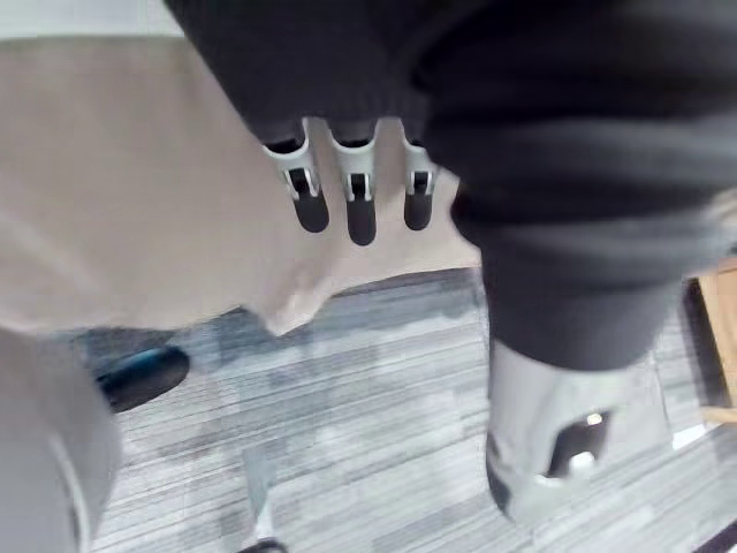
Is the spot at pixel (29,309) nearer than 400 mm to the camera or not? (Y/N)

Y.

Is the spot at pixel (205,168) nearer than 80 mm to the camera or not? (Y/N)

N.

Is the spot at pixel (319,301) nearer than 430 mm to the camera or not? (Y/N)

Y.

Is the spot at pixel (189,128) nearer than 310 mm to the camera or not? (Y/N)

Y.

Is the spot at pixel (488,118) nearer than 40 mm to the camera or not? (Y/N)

N.

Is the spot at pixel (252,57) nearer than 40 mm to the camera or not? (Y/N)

N.

